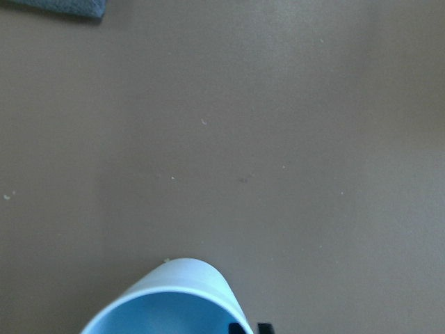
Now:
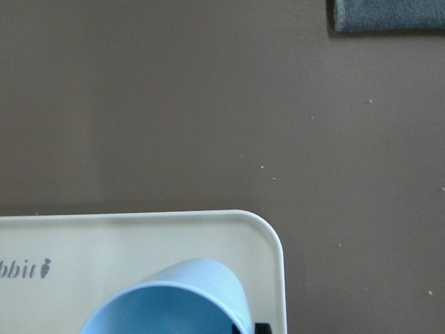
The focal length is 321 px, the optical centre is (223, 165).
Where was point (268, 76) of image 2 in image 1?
out of view
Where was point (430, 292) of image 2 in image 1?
out of view
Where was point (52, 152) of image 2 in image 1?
out of view
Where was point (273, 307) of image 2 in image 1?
out of view
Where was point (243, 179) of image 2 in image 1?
out of view
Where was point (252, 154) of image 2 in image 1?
out of view
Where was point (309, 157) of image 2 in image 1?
out of view
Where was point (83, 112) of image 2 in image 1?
out of view
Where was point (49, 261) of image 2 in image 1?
out of view
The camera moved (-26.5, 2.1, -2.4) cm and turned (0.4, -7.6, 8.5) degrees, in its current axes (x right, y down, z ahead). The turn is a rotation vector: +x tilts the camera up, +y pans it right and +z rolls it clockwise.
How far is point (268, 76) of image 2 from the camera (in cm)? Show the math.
Match in image 1: out of view, so can't triangulate
Depth: about 25.4 cm
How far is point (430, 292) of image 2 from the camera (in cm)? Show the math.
Match in image 1: out of view, so can't triangulate
Depth: about 23.8 cm
